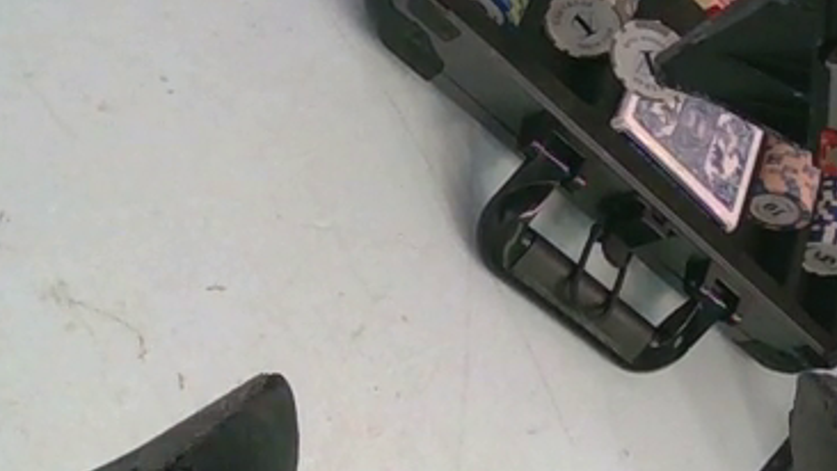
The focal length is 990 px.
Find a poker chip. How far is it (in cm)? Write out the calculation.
Pixel: (643, 37)
Edges: (646, 21), (646, 97)
Apparent size = 97 − 21 = 76 px
True size ≈ 3.5 cm
Depth = focal length × true size ÷ apparent size = 990 × 3.5 ÷ 76 = 45.6 cm
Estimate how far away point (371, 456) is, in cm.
40.2
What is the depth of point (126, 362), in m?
0.343
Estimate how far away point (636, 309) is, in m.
0.505
